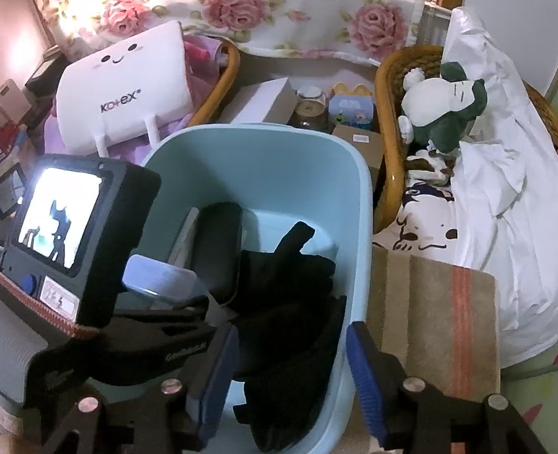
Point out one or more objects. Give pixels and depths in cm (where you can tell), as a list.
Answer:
- light blue plastic tub (313,160): 34.5 cm
- white Kotex plush pillow (127,89): 58.1 cm
- black glasses case (217,237)
- plush toy (441,108): 52.7 cm
- striped brown mat (437,318): 34.0 cm

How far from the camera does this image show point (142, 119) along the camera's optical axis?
60.1 centimetres

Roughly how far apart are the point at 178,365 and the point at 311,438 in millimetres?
114

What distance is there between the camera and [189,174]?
14.90 inches

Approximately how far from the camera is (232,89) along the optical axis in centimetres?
82.2

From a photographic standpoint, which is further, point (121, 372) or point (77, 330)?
point (121, 372)

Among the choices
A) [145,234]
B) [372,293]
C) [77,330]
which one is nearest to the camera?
[77,330]

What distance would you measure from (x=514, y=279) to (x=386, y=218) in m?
0.320

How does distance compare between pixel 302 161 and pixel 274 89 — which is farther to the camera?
pixel 274 89

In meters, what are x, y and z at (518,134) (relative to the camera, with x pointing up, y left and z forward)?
(0.256, -0.603, 0.537)

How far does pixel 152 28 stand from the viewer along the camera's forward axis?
0.602m

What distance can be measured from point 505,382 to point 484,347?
0.740 m

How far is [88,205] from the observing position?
111 millimetres

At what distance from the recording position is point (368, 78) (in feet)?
2.700

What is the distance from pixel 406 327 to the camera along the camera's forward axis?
0.340 metres

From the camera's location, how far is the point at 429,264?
38.4cm

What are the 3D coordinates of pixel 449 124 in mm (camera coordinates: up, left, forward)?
(226, -356, 520)

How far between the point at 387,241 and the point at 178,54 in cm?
60.5
